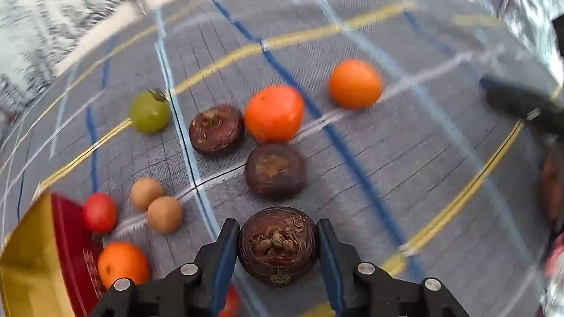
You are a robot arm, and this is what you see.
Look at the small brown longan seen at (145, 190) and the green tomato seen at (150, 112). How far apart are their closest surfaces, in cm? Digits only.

4

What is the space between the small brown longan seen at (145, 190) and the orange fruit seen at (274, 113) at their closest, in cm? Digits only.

7

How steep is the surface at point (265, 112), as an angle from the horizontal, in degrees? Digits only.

17

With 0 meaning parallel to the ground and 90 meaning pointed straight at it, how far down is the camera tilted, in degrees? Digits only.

61

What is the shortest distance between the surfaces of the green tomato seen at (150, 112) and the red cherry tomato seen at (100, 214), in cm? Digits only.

6

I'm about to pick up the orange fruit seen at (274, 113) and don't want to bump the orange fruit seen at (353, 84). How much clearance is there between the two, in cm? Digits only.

3

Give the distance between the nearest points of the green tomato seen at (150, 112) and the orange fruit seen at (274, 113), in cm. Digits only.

7

